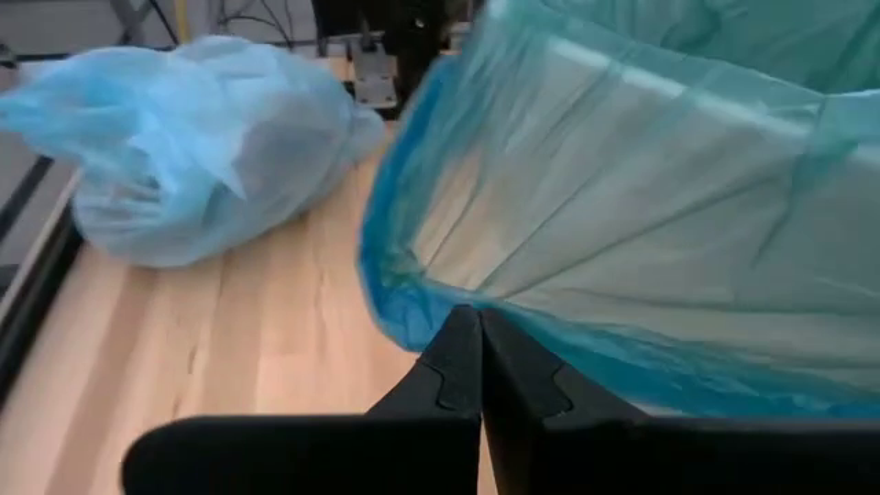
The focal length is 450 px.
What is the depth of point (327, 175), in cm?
46.4
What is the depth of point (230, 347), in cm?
37.1
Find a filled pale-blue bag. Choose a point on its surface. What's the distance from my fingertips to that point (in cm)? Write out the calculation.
Where the fingertips would meet: at (484, 330), depth ≈ 11.0 cm
Filled pale-blue bag: at (193, 138), depth ≈ 36.0 cm
Ahead = object depth − fingertip depth = 36.0 − 11.0 = 25.0 cm
Right of the fingertips ≈ -21.4 cm
Down from the fingertips ≈ -11.2 cm
Distance = √(ahead² + right² + down²) = √(25.0² + (-21.4)² + (-11.2)²) = 34.8 cm
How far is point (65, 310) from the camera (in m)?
0.390
